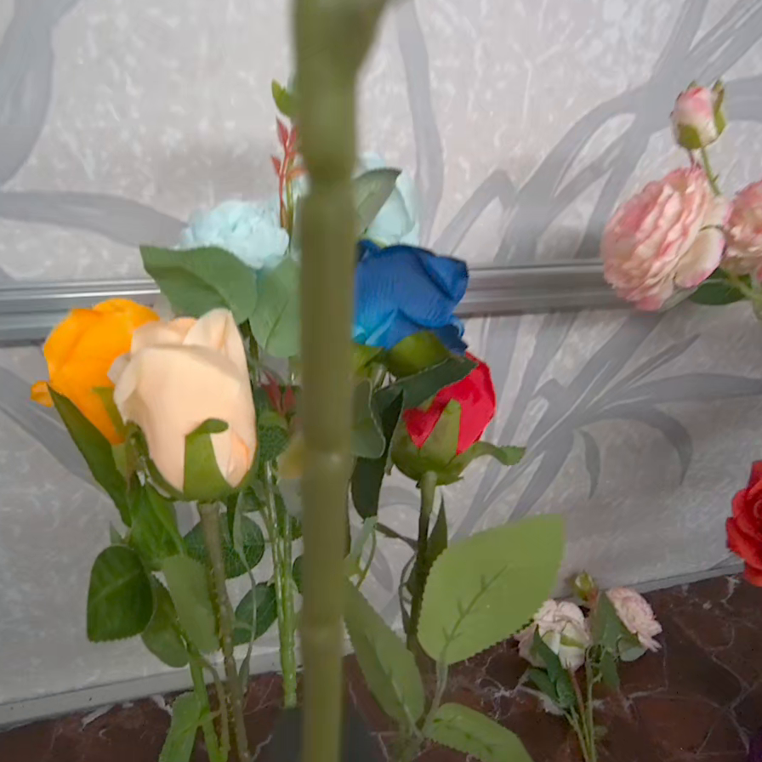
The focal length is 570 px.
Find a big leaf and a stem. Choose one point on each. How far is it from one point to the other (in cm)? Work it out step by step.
Big leaf: pixel (491, 578), depth: about 21.3 cm
Stem: pixel (207, 508), depth: about 19.5 cm
Offset in the image plane: about 10.5 cm
Depth offset = 21.3 - 19.5 = 1.8 cm
Total distance = sqrt(offset in the image plane^2 + depth offset^2) = sqrt(10.5^2 + 1.8^2) = 10.7 cm
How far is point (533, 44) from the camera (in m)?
0.42
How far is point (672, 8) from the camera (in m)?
0.43
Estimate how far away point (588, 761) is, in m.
0.54
